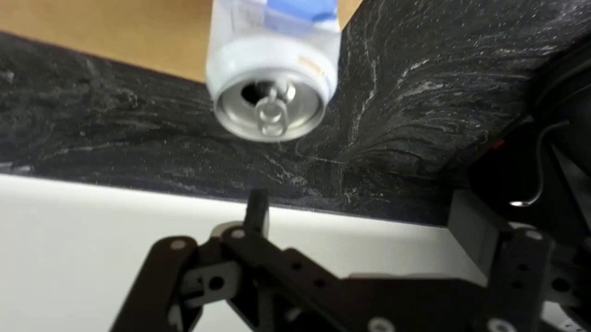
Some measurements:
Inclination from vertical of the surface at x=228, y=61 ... 24°
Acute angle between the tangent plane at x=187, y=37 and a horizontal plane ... 2°
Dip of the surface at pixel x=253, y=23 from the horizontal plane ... 70°
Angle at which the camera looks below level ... 28°
